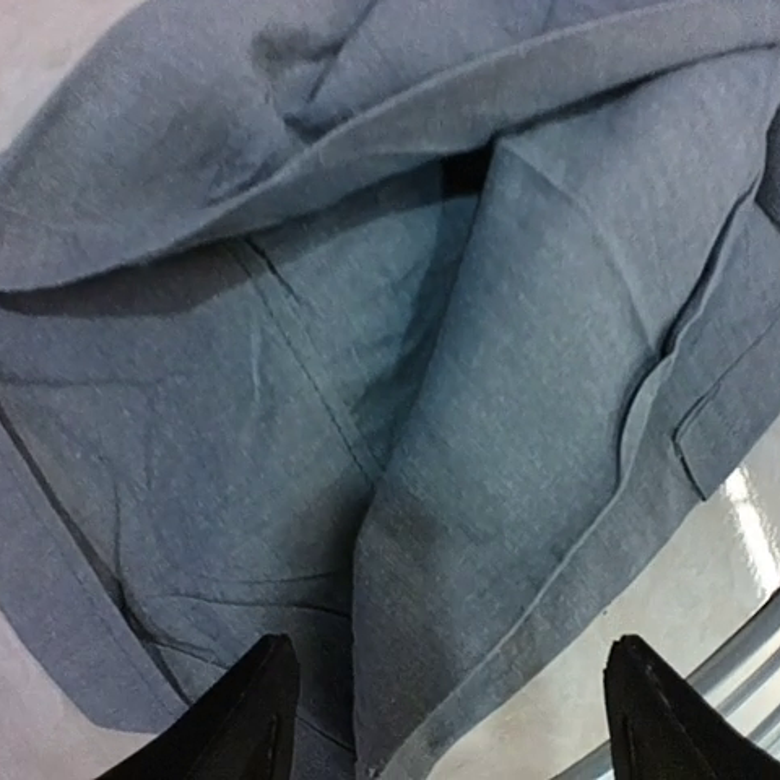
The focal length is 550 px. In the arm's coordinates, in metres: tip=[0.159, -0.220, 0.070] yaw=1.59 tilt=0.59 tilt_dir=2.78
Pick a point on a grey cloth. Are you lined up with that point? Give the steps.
Grey cloth: at (364, 320)
Going straight down, the gripper lands at: (417, 614)
Offset right in the picture ≈ -0.012 m
Offset up in the picture ≈ 0.073 m
Picture right, in the arm's axes = (cos(yaw), sin(yaw)) = (cos(1.59), sin(1.59)) = (-0.019, 1.000)
Picture up, in the arm's axes = (-sin(yaw), cos(yaw)) = (-1.000, -0.019)
Move = offset right × picture right + offset up × picture up = -0.012 × (-0.019, 1.000) + 0.073 × (-1.000, -0.019) = (-0.073, -0.013) m
Target = tip + move = (0.159, -0.220) + (-0.073, -0.013) = (0.086, -0.233) m
Distance to move = √((-0.073)² + (-0.013)²) = 0.074 m
Lined up (within 0.02 m)? 0.074 ≥ 0.02, so no
